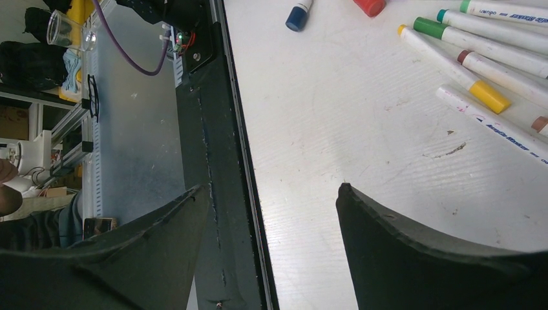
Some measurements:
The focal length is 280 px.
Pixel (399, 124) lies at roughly 0.279 metres from the camera.
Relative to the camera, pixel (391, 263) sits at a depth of 0.081 metres.
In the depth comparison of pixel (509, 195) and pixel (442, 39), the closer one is pixel (509, 195).
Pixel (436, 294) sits 0.060 metres from the camera.
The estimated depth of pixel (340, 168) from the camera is 0.311 metres.
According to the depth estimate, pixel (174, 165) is 0.504 metres from the camera.
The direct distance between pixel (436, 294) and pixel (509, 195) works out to 0.224 metres.
